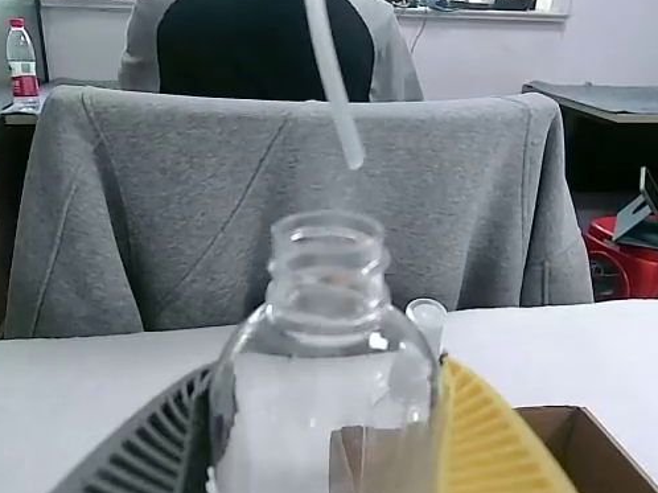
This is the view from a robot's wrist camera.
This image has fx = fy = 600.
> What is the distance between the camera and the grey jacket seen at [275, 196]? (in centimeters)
50 centimeters
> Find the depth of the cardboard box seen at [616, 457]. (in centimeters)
32 centimeters
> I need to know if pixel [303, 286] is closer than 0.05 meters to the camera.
No
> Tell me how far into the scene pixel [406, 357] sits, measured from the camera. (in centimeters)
11 centimeters
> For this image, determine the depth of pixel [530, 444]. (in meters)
0.10 meters
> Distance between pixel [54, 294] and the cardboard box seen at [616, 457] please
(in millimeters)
442 millimeters
